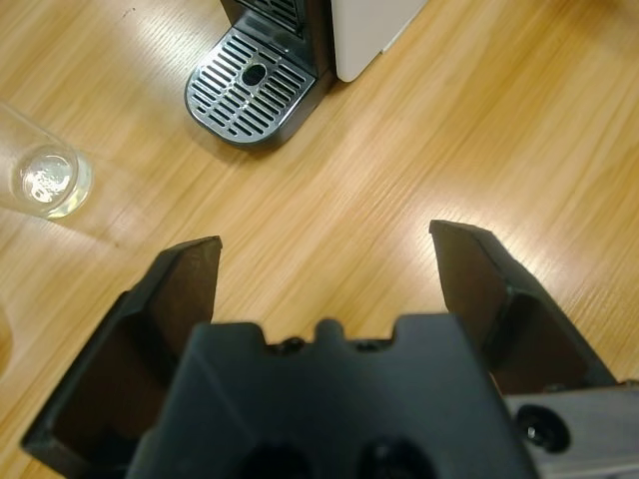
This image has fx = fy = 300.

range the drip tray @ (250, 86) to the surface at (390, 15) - 11 centimetres
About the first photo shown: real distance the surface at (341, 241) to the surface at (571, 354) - 16 centimetres
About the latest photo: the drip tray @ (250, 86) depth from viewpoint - 21 centimetres
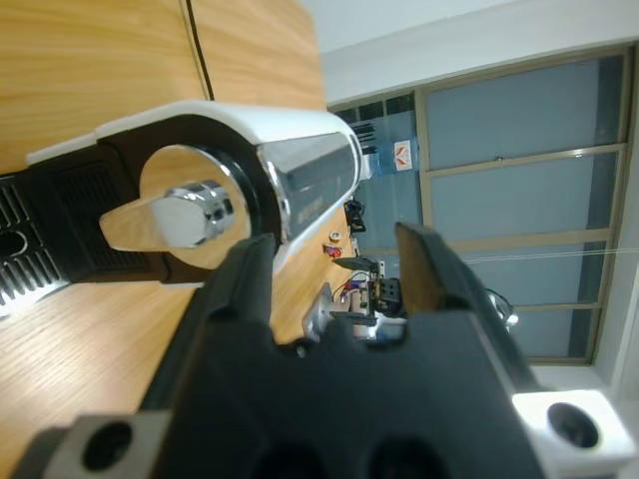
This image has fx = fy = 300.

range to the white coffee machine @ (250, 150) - 13 centimetres
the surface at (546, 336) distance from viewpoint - 259 centimetres
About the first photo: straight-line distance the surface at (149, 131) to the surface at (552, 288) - 32 centimetres
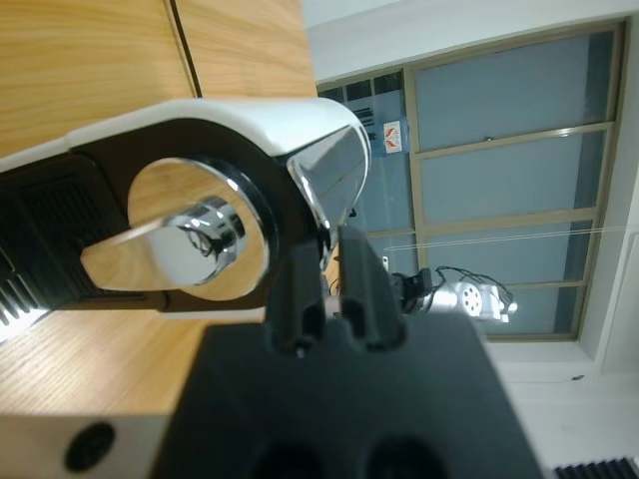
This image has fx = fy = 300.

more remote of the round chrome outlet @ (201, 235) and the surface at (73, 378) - the surface at (73, 378)
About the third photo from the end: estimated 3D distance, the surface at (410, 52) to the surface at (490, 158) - 11 centimetres
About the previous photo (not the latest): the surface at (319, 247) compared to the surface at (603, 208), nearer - the surface at (319, 247)
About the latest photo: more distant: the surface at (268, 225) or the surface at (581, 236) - the surface at (581, 236)
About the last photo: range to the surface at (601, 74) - 184 centimetres
